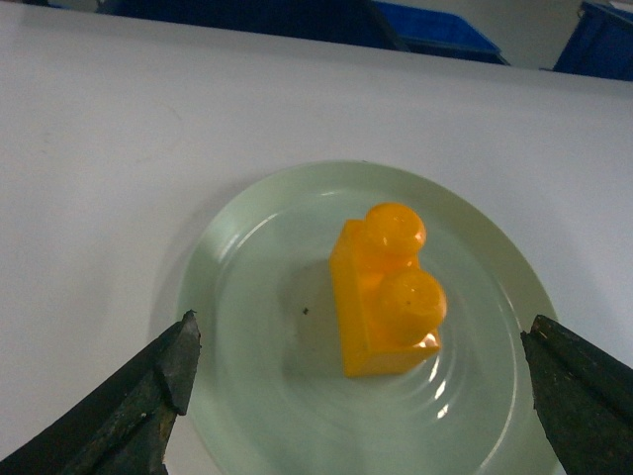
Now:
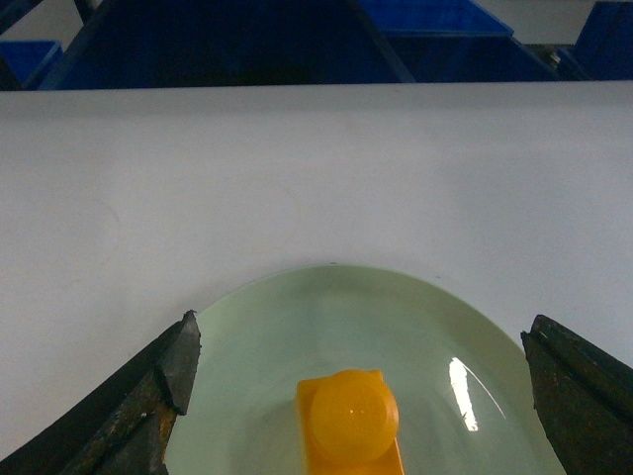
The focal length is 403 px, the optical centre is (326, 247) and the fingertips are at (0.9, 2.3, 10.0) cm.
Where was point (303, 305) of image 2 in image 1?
[336, 194]
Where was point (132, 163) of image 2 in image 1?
[190, 80]
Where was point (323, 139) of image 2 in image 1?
[350, 83]
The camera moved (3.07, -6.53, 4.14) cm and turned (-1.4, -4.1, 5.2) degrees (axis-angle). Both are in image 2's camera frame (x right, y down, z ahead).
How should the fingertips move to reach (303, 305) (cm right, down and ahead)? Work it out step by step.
In image 1: (336, 194)
Lens distortion: small
With the camera's turn undone = (336, 194) rotated by (1.4, 4.1, -5.2) degrees = (360, 182)
Disparity in y = 182 - 305 = -123 px
Pixels from centre = 182 - 247 = -65 px
Depth = (focal length * move down - pixels from centre * move ahead) / disparity = (403 * (-6.53) - (-65) * 4.14) / (-123) = (-2631.59 - (-269.1)) / (-123) = -2362.49 / (-123) = 19.2 cm
Right of the camera = (x - centre x) * depth / focal length = (303 - 326) * 19.2 / 403 = -1.1 cm
Down from the camera = (y - centre y) * depth / focal length = (305 - 247) * 19.2 / 403 = 2.8 cm
Offset = (right, down, depth) - fingertips = (-1.1, 2.8, 19.2) - (0.9, 2.3, 10.0) = (-2.0, 0.5, 9.2) cm
If I closed now, would that point be between the fingertips? no
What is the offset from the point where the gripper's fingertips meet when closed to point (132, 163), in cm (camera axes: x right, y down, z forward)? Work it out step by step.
In image 1: (190, 80)
Lens distortion: small
With the camera's turn undone = (190, 80) rotated by (1.4, 4.1, -5.2) degrees = (206, 84)
Disparity in y = 84 - 163 = -79 px
Pixels from centre = 84 - 247 = -163 px
Depth = (focal length * move down - pixels from centre * move ahead) / disparity = (403 * (-6.53) - (-163) * 4.14) / (-79) = (-2631.59 - (-674.82)) / (-79) = -1956.77 / (-79) = 24.8 cm
Right of the camera: about -12.1 cm
Down from the camera: about -5.2 cm
Offset = (right, down, depth) - fingertips = (-12.1, -5.2, 24.8) - (0.9, 2.3, 10.0) = (-13.0, -7.5, 14.8) cm
If I closed now, would that point be between the fingertips? no
